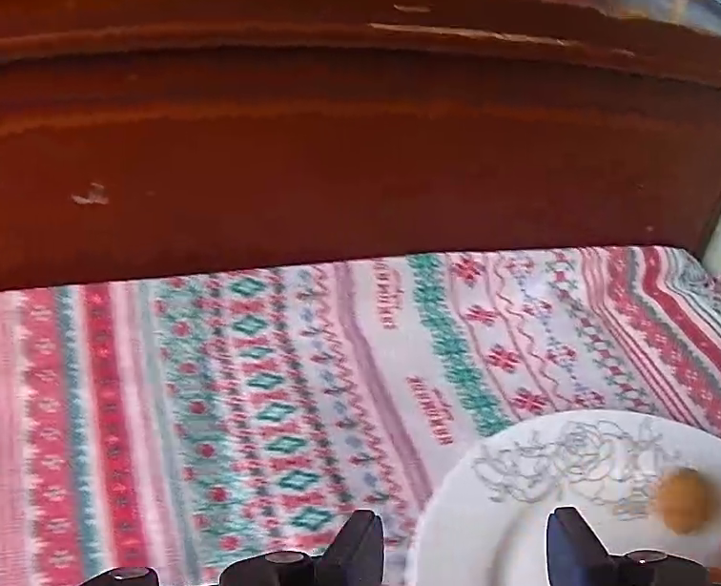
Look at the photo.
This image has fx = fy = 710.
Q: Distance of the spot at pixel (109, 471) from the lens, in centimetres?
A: Around 27.2 centimetres.
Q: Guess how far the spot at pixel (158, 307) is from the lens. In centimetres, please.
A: The depth is 32.7 centimetres.
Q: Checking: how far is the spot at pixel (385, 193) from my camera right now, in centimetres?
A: Around 35.3 centimetres.
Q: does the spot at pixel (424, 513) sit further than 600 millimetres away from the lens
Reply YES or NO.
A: NO
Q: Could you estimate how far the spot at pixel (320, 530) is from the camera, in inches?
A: Roughly 10.3 inches from the viewpoint.
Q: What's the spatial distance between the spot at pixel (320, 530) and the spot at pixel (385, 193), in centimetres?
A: The distance is about 16.9 centimetres.
